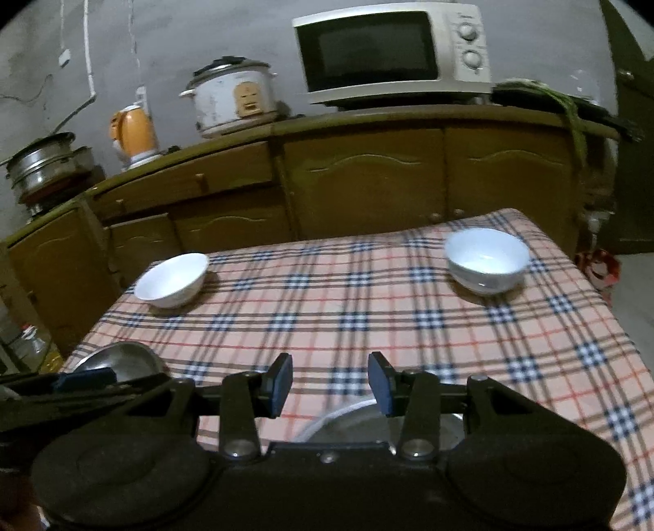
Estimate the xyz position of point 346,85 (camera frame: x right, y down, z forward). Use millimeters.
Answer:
(43, -484, 620)

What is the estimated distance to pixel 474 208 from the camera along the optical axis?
0.65 metres

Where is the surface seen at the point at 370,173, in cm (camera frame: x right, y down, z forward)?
(9.6, -25.9, 66.0)

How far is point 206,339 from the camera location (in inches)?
16.47

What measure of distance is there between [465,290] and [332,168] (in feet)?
1.39

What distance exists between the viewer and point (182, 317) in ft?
1.55

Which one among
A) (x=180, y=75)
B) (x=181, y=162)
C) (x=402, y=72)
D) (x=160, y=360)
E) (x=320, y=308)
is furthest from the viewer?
(x=180, y=75)

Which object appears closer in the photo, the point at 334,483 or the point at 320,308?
the point at 334,483

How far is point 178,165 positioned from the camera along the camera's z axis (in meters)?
0.71

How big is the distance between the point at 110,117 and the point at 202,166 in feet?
3.56

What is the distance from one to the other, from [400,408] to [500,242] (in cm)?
41.6

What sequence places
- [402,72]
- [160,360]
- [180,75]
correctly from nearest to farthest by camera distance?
1. [160,360]
2. [402,72]
3. [180,75]

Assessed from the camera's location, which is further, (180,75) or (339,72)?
(180,75)

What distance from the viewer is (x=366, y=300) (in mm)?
439

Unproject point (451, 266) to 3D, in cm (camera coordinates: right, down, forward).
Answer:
(16.3, -2.6, 38.0)

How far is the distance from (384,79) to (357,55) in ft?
0.29

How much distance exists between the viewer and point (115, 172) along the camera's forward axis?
1292 millimetres

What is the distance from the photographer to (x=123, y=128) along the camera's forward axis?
30.03 inches

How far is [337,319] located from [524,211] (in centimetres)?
56.6

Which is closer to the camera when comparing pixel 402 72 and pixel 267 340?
pixel 267 340

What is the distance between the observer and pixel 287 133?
0.64 metres

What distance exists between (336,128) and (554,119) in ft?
1.71

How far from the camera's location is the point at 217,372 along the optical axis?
361 mm
